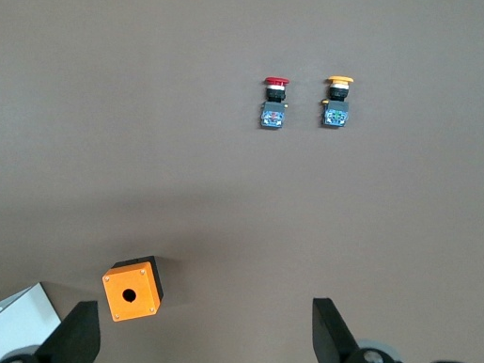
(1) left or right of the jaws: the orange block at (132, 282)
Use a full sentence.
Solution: Relative to the gripper, the orange block at (132, 282) is on the left.
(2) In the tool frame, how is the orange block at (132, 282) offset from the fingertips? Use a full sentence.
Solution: Measured from the fingertips in the gripper's frame, the orange block at (132, 282) lies 14.0 centimetres to the left, 15.9 centimetres down and 39.5 centimetres forward.
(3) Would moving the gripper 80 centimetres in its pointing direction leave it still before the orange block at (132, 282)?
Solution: No.
